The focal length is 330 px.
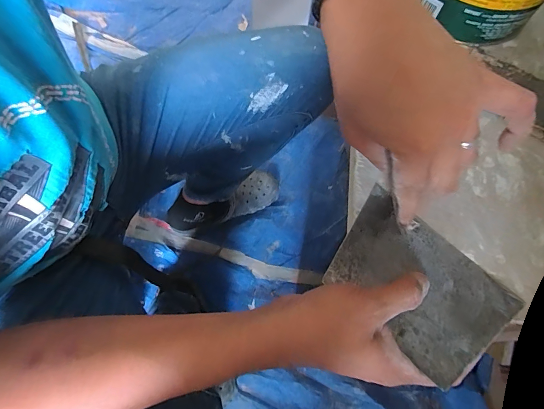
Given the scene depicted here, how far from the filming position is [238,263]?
0.780 m

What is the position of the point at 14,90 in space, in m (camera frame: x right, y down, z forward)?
(-0.168, -0.074, 0.219)

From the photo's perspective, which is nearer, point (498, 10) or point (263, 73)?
point (498, 10)

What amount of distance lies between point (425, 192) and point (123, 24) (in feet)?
3.754

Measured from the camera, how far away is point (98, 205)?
1.199ft

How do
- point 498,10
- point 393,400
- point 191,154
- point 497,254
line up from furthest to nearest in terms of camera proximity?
point 393,400, point 191,154, point 498,10, point 497,254

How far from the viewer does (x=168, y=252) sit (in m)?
0.776

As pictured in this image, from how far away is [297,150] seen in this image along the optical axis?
90.5 cm

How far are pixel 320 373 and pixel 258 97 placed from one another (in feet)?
1.844

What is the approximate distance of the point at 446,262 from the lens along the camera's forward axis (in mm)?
272

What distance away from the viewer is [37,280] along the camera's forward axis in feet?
1.227

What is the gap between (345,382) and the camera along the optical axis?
0.678m

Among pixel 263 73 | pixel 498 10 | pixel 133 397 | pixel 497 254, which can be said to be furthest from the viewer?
pixel 263 73

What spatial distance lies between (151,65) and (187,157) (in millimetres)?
131

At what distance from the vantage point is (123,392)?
239 mm

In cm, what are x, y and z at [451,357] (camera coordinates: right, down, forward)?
(12.9, 11.0, 24.1)

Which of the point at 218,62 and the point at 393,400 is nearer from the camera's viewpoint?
the point at 218,62

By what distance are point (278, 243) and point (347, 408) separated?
37.2 centimetres

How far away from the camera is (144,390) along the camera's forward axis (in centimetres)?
24.1

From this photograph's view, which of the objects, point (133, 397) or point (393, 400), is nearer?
point (133, 397)

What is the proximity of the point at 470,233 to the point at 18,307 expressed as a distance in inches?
17.73

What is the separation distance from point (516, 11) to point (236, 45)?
0.305 metres

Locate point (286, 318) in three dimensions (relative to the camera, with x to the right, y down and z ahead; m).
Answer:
(0.010, 0.080, 0.235)
